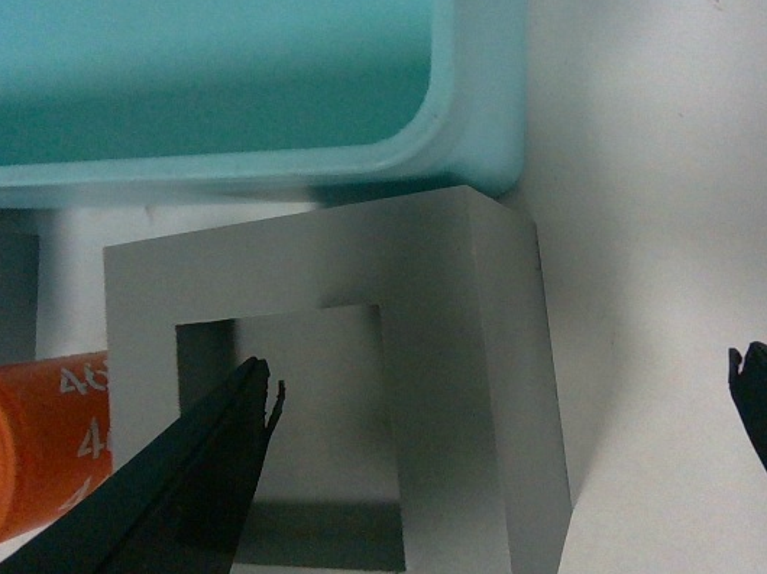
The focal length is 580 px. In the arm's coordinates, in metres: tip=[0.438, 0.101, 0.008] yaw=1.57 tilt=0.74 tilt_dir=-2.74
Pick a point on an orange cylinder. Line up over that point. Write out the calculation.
Orange cylinder: at (41, 450)
Spot straight below the gripper: (485, 361)
Error right in the image ~ -0.115 m
Error up in the image ~ -0.027 m
Image right, in the arm's axes = (cos(yaw), sin(yaw)) = (cos(1.57), sin(1.57)) = (0.001, 1.000)
Image up, in the arm's axes = (-sin(yaw), cos(yaw)) = (-1.000, 0.001)
Move = error right * image right + error up * image up = -0.115 * (0.001, 1.000) + (-0.027) * (-1.000, 0.001) = (0.027, -0.115) m
Goal = tip + move = (0.438, 0.101) + (0.027, -0.115) = (0.465, -0.014) m
Length of the move = sqrt(0.027**2 + (-0.115)**2) = 0.118 m
Lined up already (within 0.02 m)? 0.118 >= 0.02, so no
